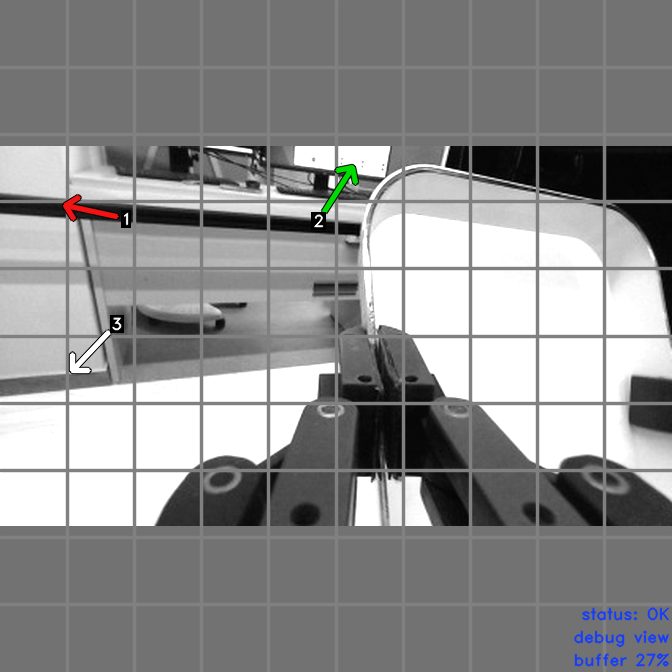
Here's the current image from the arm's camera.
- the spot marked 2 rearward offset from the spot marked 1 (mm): 775
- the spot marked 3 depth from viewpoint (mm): 1212
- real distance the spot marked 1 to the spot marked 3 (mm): 679
